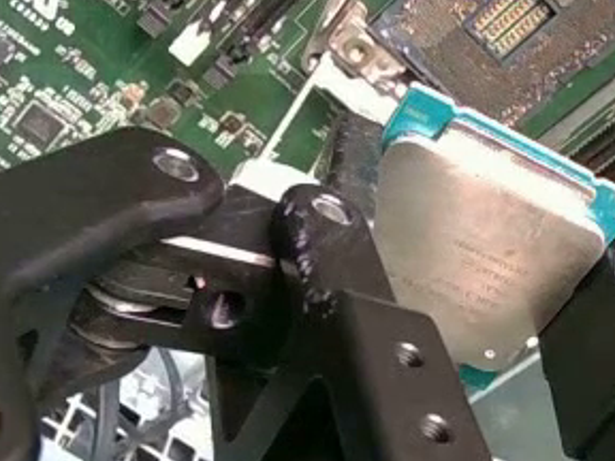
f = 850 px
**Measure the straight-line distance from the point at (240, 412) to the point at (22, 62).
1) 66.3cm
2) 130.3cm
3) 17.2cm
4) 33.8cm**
3

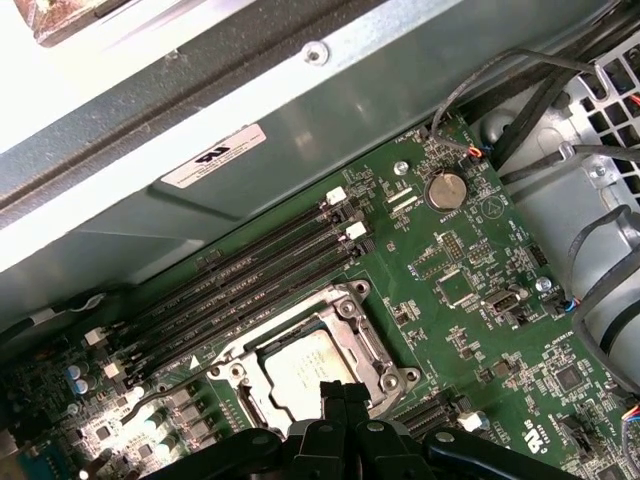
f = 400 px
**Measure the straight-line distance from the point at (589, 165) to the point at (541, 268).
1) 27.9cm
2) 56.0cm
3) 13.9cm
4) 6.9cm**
4

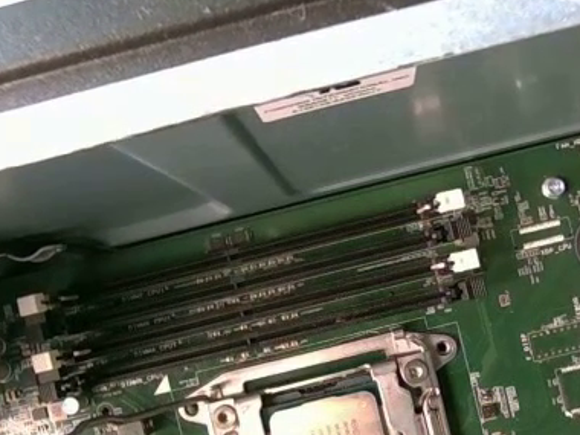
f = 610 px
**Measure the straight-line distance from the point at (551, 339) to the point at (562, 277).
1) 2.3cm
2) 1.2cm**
1

